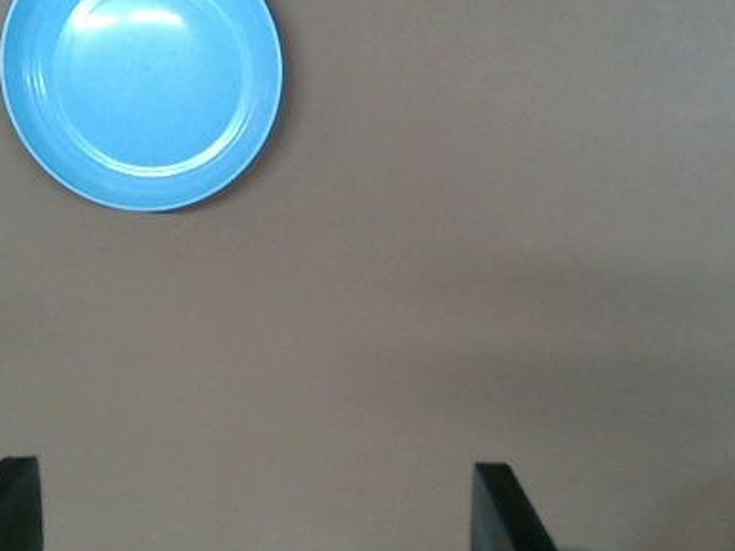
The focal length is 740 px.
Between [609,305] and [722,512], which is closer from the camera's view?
[609,305]

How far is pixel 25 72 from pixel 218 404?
28.8 cm

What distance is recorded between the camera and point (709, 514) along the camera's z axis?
62.6 cm

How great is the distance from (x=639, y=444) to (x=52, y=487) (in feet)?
1.544

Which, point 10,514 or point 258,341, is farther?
point 258,341

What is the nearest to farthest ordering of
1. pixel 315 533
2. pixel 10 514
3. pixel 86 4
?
pixel 10 514 < pixel 86 4 < pixel 315 533

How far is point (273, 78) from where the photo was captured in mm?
504

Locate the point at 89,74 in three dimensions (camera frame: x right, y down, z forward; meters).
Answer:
(-0.201, -0.145, 0.507)

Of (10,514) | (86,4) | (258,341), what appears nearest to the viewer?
(10,514)

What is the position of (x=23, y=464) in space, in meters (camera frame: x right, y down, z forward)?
(-0.068, 0.037, 0.143)

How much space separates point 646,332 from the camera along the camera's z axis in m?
0.585

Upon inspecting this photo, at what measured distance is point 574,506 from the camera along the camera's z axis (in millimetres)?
618

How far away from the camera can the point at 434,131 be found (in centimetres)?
53.7

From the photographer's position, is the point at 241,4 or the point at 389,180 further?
the point at 389,180

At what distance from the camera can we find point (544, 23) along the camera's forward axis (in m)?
0.523

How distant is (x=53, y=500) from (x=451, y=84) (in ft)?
1.493

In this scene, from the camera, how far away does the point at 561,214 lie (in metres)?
0.558

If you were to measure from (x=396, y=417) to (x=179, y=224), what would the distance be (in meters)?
0.227

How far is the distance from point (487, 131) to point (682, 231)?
0.549 ft

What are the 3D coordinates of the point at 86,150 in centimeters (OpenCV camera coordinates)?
(-20.6, -9.1, 51.8)

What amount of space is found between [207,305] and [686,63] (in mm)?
396

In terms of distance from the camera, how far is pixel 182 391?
1.885ft

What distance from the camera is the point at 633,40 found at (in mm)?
530
